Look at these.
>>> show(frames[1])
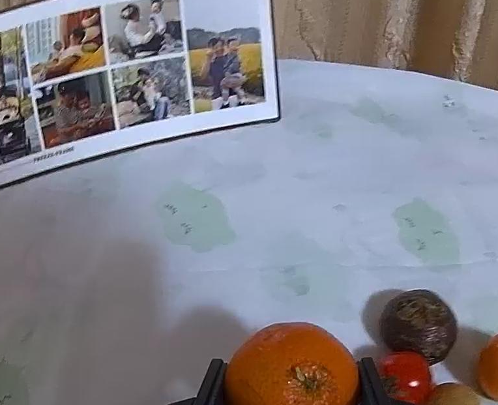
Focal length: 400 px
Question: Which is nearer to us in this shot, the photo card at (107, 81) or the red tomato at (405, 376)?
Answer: the red tomato

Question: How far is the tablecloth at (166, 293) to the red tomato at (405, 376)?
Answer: about 5.0 in

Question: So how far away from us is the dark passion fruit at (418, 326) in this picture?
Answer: about 6.5 in

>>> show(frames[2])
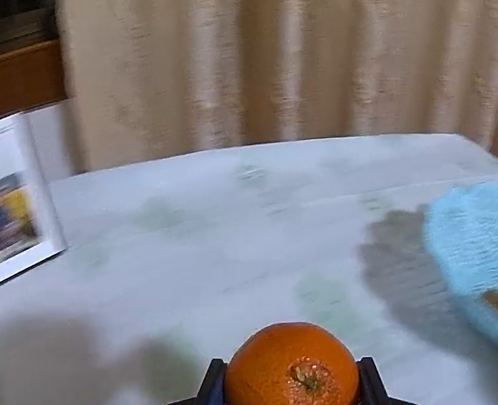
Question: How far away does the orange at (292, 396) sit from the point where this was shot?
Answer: about 3.5 in

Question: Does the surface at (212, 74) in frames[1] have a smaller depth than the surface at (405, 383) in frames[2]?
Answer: no

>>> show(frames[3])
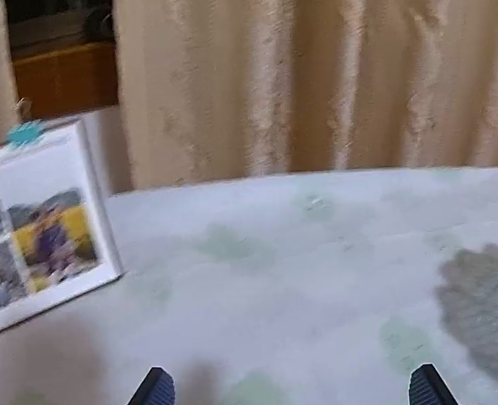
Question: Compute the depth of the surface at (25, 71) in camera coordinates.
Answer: about 22.5 in

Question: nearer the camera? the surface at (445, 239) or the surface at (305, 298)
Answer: the surface at (305, 298)

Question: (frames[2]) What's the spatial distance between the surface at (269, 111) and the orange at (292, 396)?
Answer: about 25.0 in

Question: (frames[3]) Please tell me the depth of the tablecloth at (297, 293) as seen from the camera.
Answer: about 12.7 in

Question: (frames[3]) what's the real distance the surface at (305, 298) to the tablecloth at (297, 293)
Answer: about 0.4 in

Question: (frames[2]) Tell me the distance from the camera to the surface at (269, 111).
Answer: about 27.2 in

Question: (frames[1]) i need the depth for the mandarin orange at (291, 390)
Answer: about 3.6 in

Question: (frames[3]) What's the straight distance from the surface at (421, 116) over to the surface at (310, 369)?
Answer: about 21.9 in

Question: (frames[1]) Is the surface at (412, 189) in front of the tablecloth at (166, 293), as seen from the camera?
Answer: no

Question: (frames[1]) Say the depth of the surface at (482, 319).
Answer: about 7.4 in

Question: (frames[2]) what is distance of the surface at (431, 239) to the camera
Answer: about 10.5 in

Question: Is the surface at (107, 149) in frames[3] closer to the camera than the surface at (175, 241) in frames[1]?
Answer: no

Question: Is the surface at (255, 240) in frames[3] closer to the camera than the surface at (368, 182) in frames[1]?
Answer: no

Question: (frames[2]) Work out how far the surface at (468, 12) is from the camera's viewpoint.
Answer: about 27.0 in

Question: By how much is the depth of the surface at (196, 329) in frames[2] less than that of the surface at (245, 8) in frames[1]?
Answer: 2.1 in

